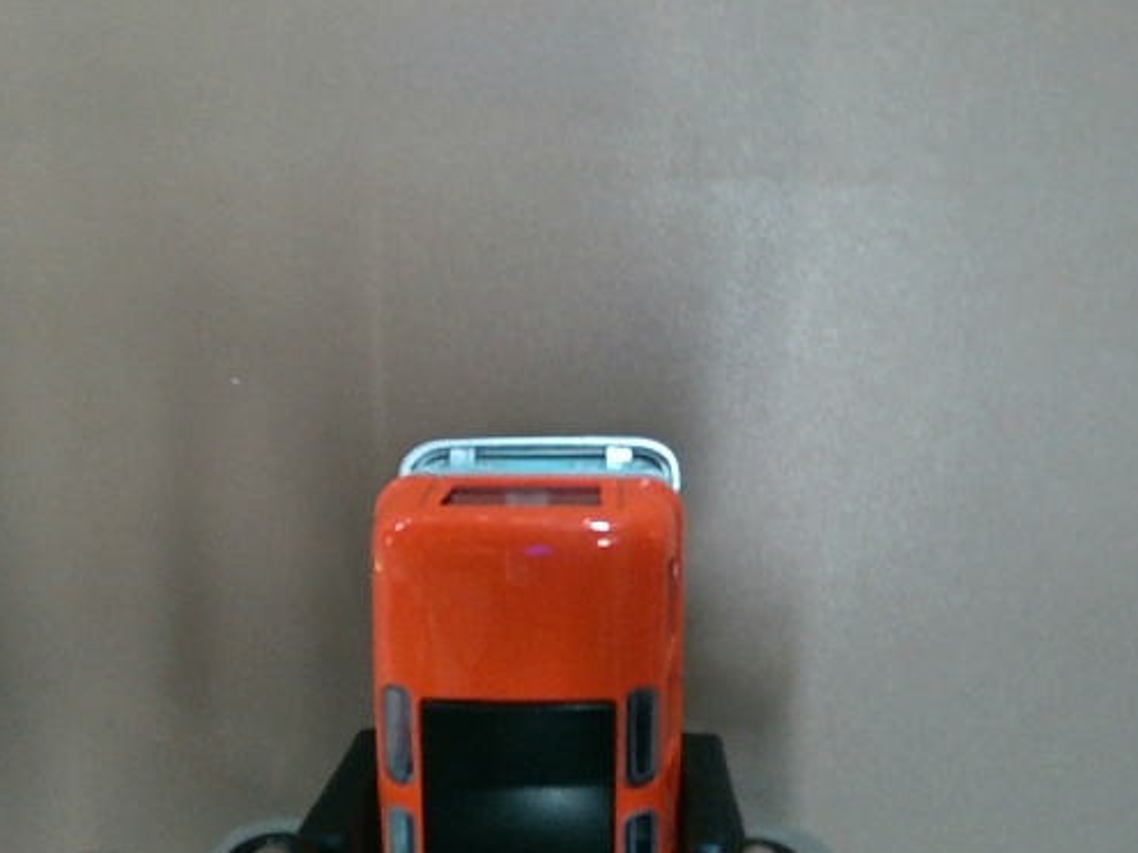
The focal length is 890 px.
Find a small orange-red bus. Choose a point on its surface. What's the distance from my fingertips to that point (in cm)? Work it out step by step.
Where the fingertips would meet: pixel (544, 785), depth ≈ 16.4 cm
Small orange-red bus: pixel (529, 562), depth ≈ 12.1 cm
Ahead = object depth - fingertip depth = 12.1 - 16.4 = -4.3 cm
Right of the fingertips ≈ 0.1 cm
Down from the fingertips ≈ -4.6 cm
Total distance = √(ahead² + right² + down²) = √((-4.3)² + 0.1² + (-4.6)²) = 6.3 cm
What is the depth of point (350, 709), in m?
0.176
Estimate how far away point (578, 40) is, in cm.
16.2
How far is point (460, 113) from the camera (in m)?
0.164
